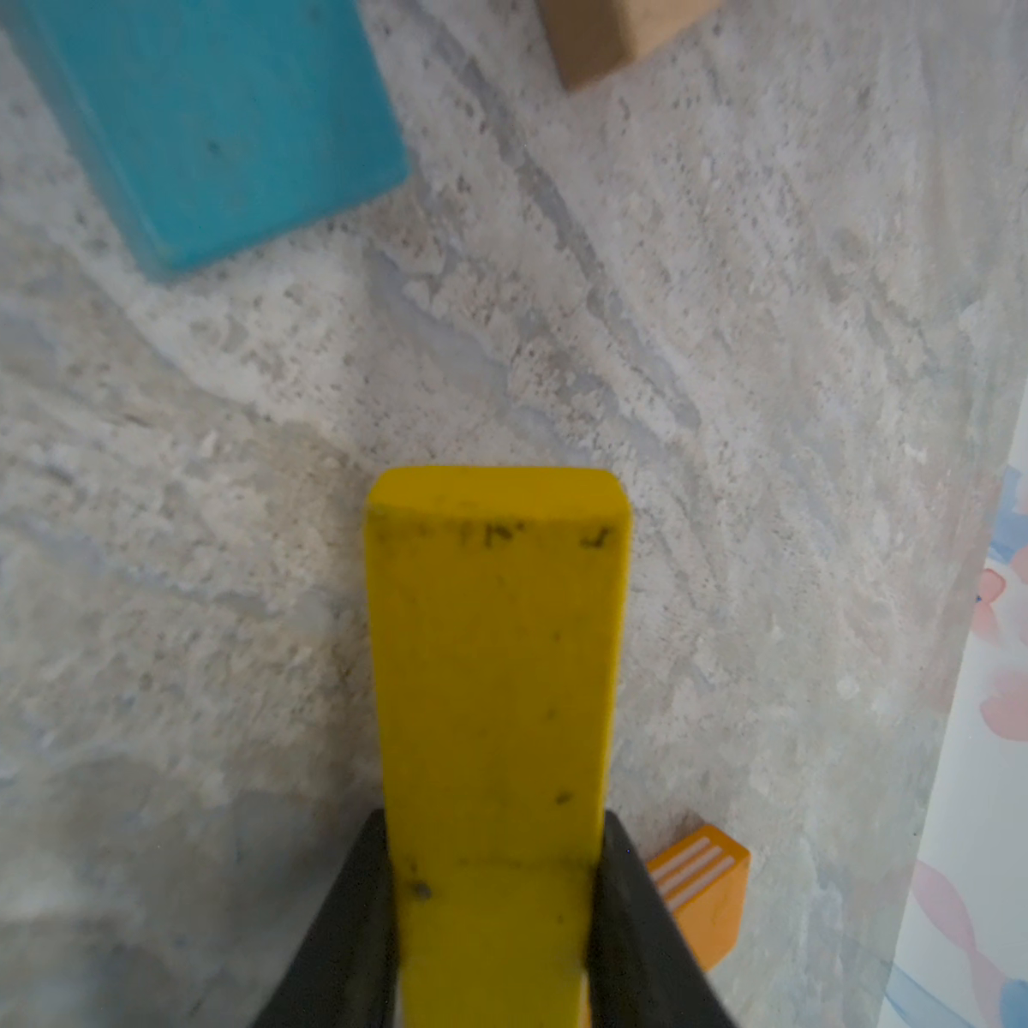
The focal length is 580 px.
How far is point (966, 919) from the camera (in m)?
0.341
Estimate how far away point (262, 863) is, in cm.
8.5
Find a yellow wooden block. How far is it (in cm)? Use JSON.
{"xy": [493, 547], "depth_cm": 6.3}
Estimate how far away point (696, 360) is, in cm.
12.4
